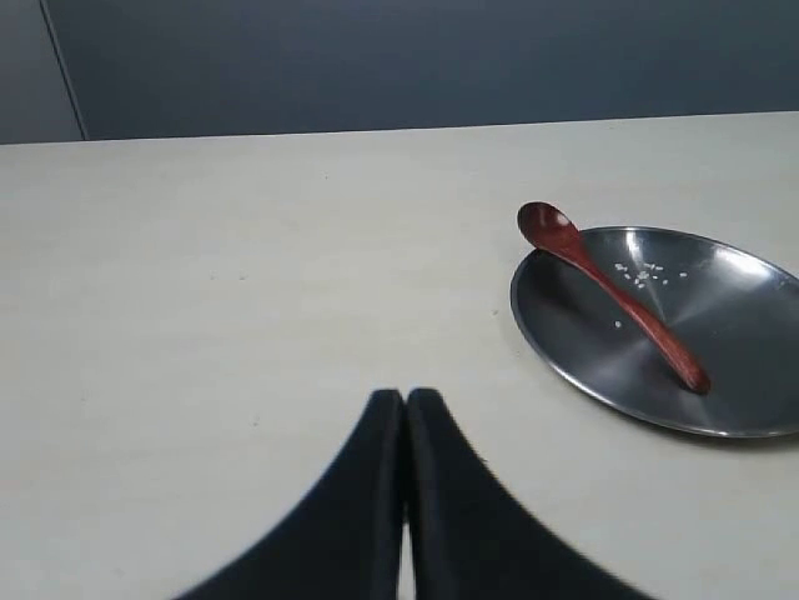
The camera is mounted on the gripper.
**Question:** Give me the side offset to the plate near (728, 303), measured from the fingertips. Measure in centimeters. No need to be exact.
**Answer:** For the plate near (728, 303): 22 centimeters right.

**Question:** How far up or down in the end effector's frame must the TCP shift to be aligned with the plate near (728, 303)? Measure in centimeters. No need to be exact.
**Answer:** It's 9 centimeters down in the gripper's frame.

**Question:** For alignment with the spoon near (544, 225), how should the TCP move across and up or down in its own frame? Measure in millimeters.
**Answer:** Move 105 millimeters right and 53 millimeters down.

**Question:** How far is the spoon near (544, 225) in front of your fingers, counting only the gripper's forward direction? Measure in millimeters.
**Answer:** 327 millimeters along the approach axis.

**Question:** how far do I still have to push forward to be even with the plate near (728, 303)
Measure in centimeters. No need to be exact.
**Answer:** Around 27 centimeters to go.

